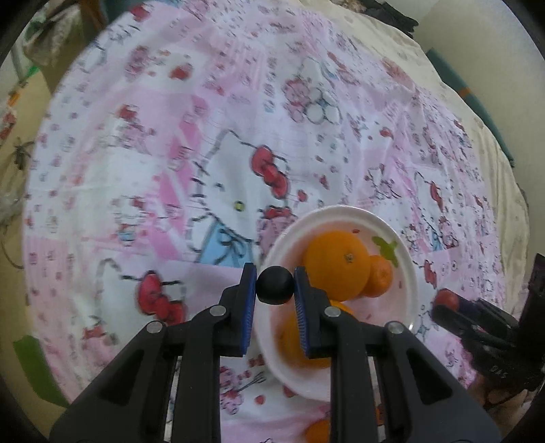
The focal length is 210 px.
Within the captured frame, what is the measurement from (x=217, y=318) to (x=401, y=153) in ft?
1.202

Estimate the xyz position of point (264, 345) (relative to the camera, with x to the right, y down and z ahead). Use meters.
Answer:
(-0.007, 0.096, 0.137)

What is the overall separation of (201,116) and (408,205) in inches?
11.46

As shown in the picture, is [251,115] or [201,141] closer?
[201,141]

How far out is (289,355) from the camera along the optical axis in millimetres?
143

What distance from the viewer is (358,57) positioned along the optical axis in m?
0.392

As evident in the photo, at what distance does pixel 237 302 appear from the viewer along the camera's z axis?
0.084 metres

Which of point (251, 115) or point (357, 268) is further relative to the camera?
point (251, 115)

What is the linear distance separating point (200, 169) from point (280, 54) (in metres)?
0.255

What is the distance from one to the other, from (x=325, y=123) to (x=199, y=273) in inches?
8.66

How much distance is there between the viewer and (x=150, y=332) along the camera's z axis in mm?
61

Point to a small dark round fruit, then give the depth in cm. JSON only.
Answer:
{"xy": [275, 285], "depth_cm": 10.9}

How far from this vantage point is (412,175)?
29.2 cm

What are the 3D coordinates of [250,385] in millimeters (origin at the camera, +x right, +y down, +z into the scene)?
(-20, 144, 138)

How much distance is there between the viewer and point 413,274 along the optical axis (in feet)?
0.678

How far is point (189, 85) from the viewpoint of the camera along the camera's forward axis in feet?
0.608

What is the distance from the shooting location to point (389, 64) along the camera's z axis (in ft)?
1.474

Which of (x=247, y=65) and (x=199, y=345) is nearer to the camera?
(x=199, y=345)
